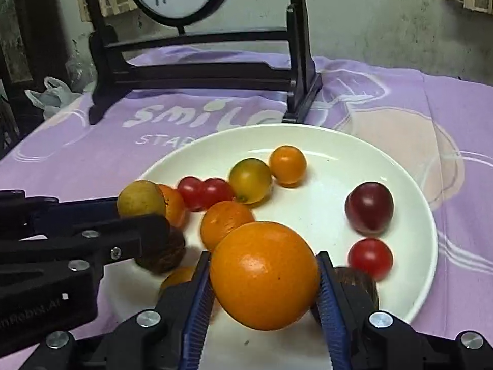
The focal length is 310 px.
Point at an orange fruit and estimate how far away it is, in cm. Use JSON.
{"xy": [265, 278], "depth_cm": 9.3}
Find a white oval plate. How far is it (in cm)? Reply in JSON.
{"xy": [288, 359], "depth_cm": 16.8}
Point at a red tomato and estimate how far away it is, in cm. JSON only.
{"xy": [370, 255], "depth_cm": 19.5}
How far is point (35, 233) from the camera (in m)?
0.123
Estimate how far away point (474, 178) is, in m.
0.260
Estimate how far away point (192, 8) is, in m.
0.351
